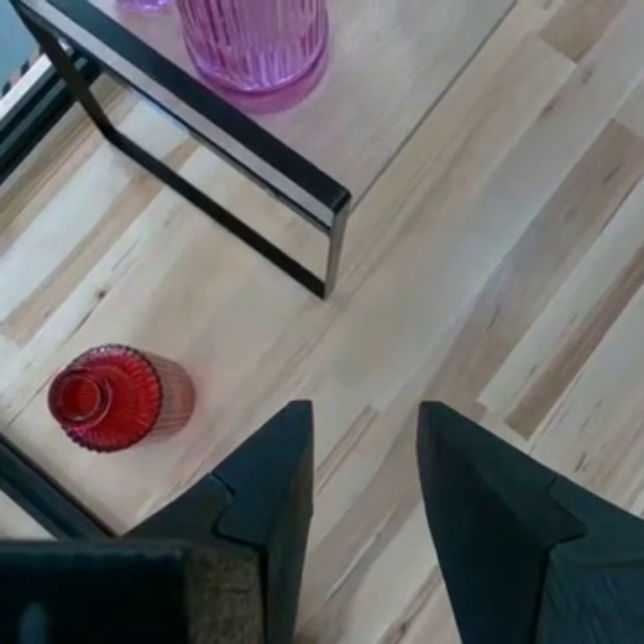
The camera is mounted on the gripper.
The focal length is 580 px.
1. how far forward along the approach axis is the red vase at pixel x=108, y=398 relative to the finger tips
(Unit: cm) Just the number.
15.8
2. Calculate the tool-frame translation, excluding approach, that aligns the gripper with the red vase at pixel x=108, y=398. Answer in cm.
left 11.5 / down 7.4
